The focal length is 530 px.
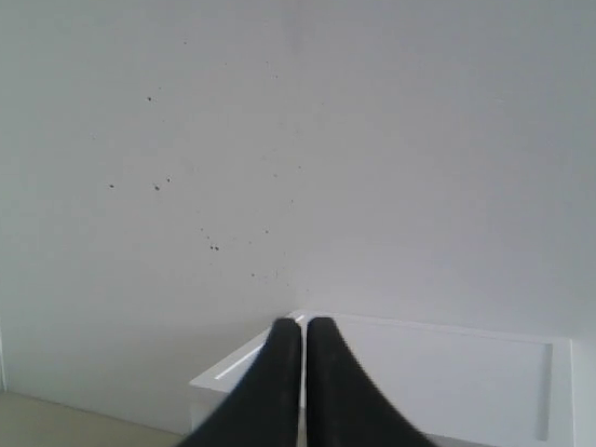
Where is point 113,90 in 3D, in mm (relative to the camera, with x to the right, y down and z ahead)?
(-300, -218, 878)

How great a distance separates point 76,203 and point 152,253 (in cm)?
18.5

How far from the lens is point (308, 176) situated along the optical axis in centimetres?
74.1

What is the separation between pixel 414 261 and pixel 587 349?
22.0 centimetres

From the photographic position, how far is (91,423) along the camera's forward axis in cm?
99.2

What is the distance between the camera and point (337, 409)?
3.14 inches

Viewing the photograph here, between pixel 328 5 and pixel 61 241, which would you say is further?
pixel 61 241

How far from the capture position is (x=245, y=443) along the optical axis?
70mm

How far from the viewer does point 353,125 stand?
27.48 inches

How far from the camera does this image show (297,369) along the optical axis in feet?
0.305

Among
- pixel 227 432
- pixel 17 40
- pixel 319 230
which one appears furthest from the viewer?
pixel 17 40

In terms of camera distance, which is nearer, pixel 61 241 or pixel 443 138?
pixel 443 138

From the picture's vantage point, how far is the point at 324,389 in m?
0.087

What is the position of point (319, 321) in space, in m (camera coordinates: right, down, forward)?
(0.004, 0.020, 0.112)

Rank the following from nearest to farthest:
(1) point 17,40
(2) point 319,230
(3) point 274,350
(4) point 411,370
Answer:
(3) point 274,350
(4) point 411,370
(2) point 319,230
(1) point 17,40

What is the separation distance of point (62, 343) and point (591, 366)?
89.7 cm

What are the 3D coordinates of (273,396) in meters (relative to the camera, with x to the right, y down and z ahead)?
(-0.004, 0.027, 0.084)

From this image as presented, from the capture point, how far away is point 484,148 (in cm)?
62.8

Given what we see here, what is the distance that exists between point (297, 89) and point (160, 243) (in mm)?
352

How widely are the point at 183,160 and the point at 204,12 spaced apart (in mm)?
221

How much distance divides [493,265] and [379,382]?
0.713 feet

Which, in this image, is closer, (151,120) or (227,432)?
(227,432)

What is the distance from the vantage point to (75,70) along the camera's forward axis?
2.986 ft
